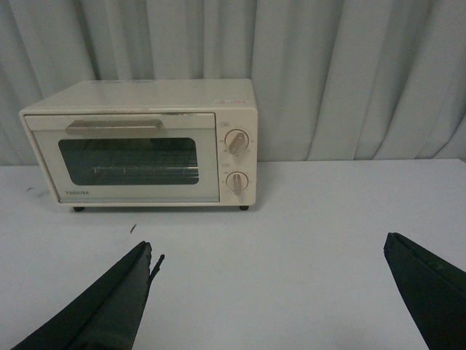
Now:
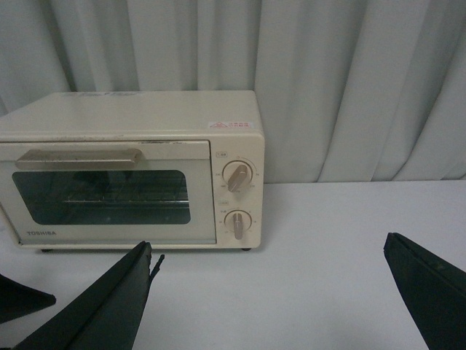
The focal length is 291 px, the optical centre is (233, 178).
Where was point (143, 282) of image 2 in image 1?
on the gripper
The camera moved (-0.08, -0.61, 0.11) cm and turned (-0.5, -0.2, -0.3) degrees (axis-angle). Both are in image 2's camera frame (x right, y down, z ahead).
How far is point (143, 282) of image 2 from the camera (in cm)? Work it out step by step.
In image 1: it moves with the camera, so can't triangulate
Depth ≈ 9.2 cm
